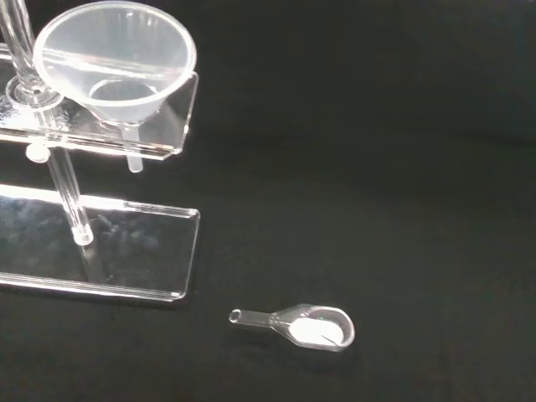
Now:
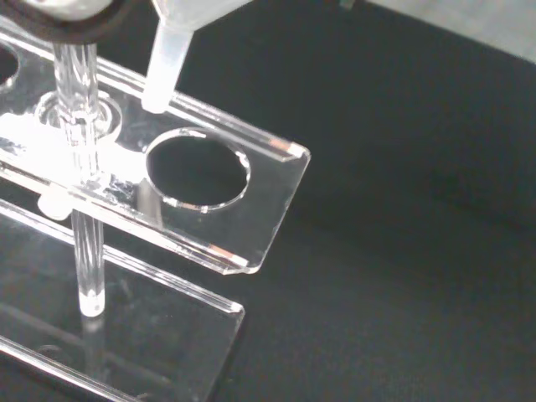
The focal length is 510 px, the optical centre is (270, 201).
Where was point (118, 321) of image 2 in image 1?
[106, 243]
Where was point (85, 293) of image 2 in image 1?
[75, 230]
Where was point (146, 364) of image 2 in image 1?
[136, 267]
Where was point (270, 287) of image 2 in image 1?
[216, 190]
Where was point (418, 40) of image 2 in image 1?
out of view
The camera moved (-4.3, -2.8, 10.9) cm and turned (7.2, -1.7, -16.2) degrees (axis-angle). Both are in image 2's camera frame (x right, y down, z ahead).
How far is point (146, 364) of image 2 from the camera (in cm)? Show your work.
Match in image 1: (136, 267)
Lens distortion: small
With the camera's turn undone = (136, 267) rotated by (-7.2, 1.7, 16.2) degrees = (127, 293)
Shift in y = 293 − 364 = -71 px
Pixels from centre = 293 − 201 = 92 px
Depth = (focal length × move down − pixels from centre × move ahead) / shift = (510 × (-2.8) − 92 × 10.9) / (-71) = (-1428 − 1002.8) / (-71) = -2430.8 / (-71) = 34.2 cm
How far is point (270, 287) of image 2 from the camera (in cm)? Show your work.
Match in image 1: (216, 190)
Lens distortion: small
With the camera's turn undone = (216, 190) rotated by (-7.2, 1.7, 16.2) degrees = (227, 241)
Shift in y = 241 − 287 = -46 px
Pixels from centre = 241 − 201 = 40 px
Depth = (focal length × move down − pixels from centre × move ahead) / shift = (510 × (-2.8) − 40 × 10.9) / (-46) = (-1428 − 436) / (-46) = -1864 / (-46) = 40.5 cm
